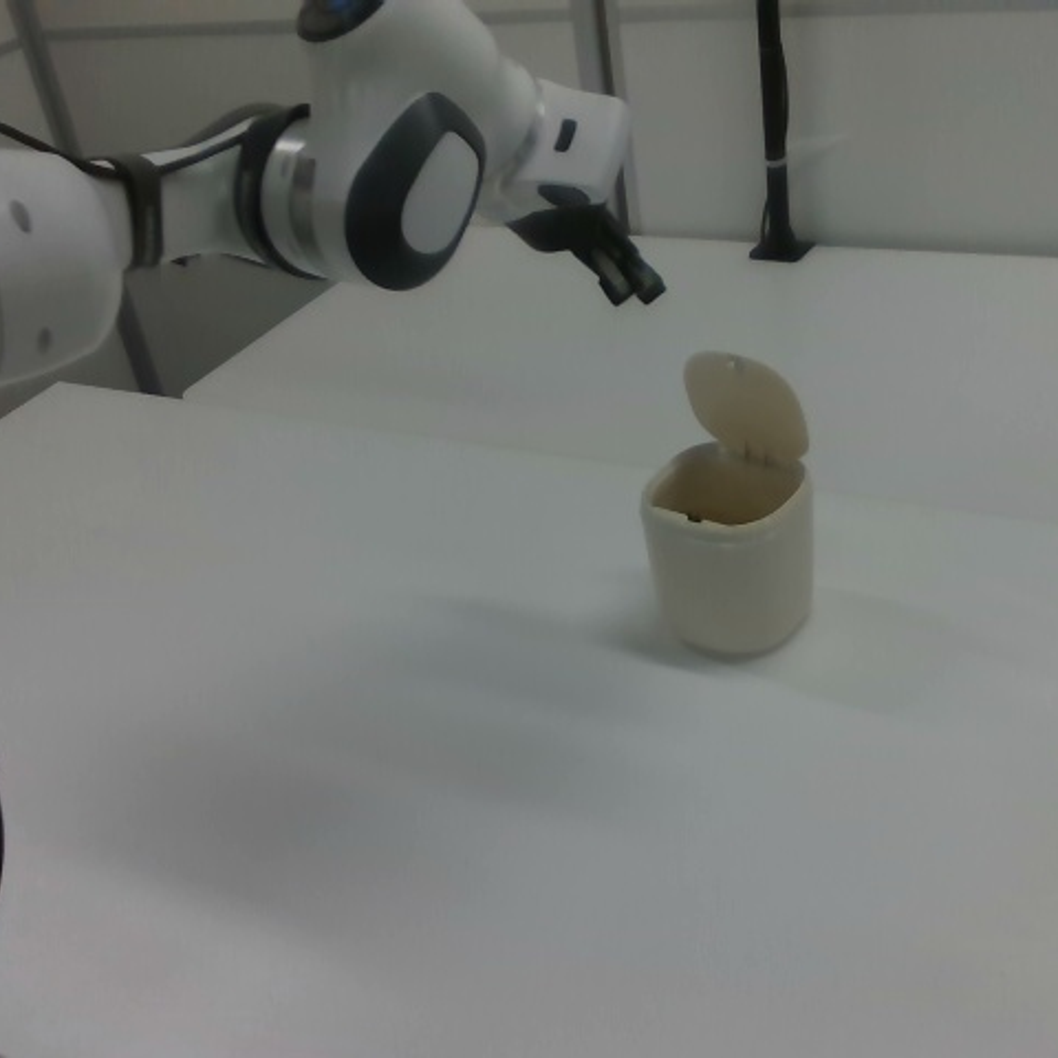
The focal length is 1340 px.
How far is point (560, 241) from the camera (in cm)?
90.7
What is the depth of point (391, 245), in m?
0.758
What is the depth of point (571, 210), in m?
0.888
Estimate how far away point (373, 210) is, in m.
0.746
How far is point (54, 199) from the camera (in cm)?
60.2
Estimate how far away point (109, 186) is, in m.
0.733
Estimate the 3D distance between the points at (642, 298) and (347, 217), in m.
0.320
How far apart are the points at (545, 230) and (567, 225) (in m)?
0.015
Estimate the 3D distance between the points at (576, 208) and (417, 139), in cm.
16.3
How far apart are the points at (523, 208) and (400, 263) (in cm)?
12.2
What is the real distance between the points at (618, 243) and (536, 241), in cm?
7.3
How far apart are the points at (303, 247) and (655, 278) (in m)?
0.319
